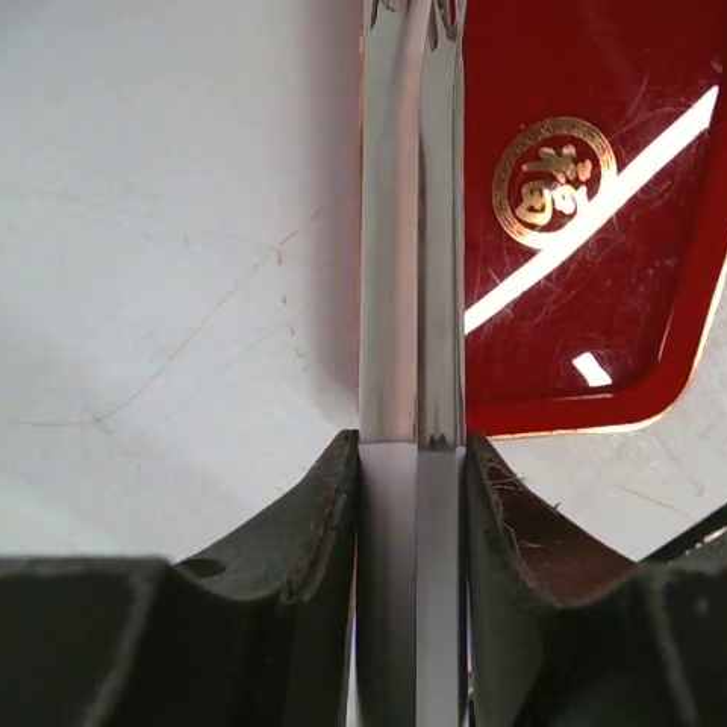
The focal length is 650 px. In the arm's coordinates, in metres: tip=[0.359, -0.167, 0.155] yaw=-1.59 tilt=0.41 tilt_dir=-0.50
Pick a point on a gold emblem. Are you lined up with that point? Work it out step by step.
Gold emblem: pixel (555, 167)
Going straight down, the gripper lands at: (413, 442)
Error right in the picture: about 0.089 m
Error up in the picture: about 0.026 m
Picture right, in the arm's axes = (cos(yaw), sin(yaw)) = (cos(-1.59), sin(-1.59)) = (-0.019, -1.000)
Picture up, in the arm's axes = (-sin(yaw), cos(yaw)) = (1.000, -0.019)
Move = error right * picture right + error up * picture up = 0.089 * (-0.019, -1.000) + 0.026 * (1.000, -0.019) = (0.024, -0.089) m
New position = tip + move = (0.359, -0.167) + (0.024, -0.089) = (0.383, -0.256) m
Distance to move = sqrt(0.024^2 + (-0.089)^2) = 0.092 m
Lined up (within 0.02 m)? 0.092 >= 0.02, so no
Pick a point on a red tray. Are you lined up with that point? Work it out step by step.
Red tray: pixel (621, 90)
Going straight down, the gripper lands at: (413, 442)
Error right in the picture: about 0.114 m
Error up in the picture: about 0.056 m
Picture right, in the arm's axes = (cos(yaw), sin(yaw)) = (cos(-1.59), sin(-1.59)) = (-0.019, -1.000)
Picture up, in the arm's axes = (-sin(yaw), cos(yaw)) = (1.000, -0.019)
Move = error right * picture right + error up * picture up = 0.114 * (-0.019, -1.000) + 0.056 * (1.000, -0.019) = (0.054, -0.115) m
New position = tip + move = (0.359, -0.167) + (0.054, -0.115) = (0.413, -0.282) m
Distance to move = sqrt(0.054^2 + (-0.115)^2) = 0.127 m
Lined up (within 0.02 m)? 0.127 >= 0.02, so no
